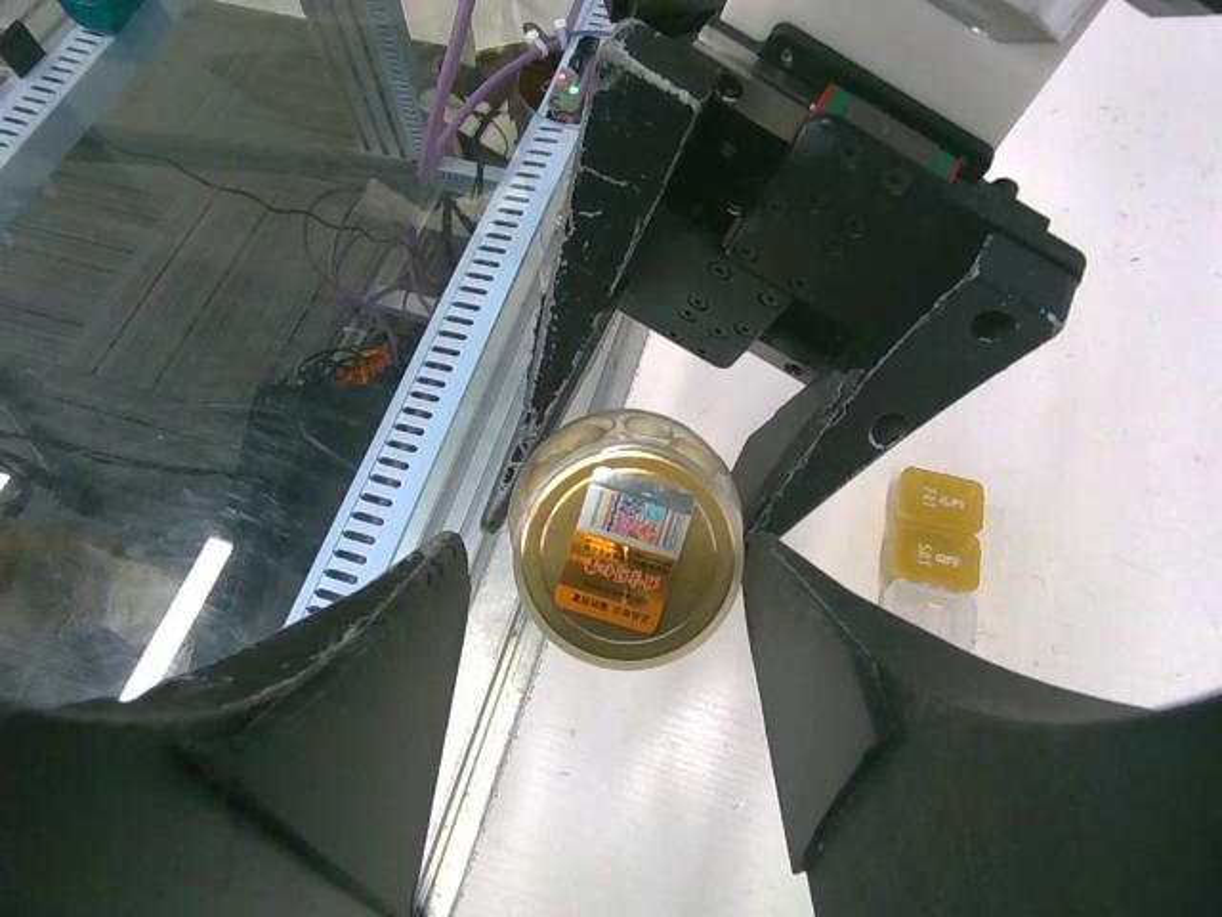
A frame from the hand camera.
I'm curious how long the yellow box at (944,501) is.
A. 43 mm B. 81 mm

A

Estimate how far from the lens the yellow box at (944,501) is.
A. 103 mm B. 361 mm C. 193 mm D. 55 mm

B

